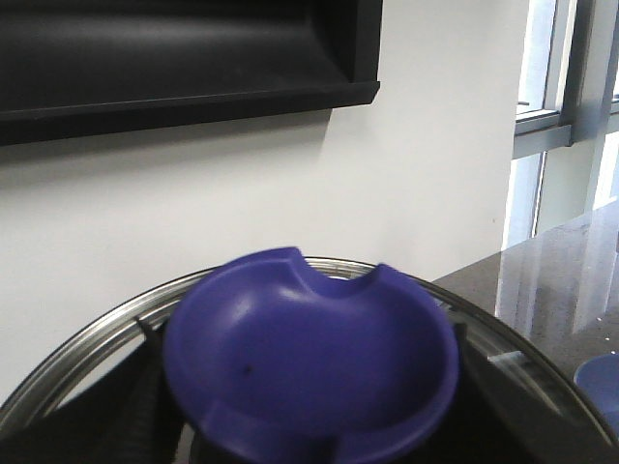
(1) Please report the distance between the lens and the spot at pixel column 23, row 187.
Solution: approx. 0.375 m
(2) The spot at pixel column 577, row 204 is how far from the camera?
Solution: approx. 1.588 m
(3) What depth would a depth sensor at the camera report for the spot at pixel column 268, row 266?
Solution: approx. 0.102 m
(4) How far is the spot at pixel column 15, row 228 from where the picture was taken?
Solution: approx. 0.379 m
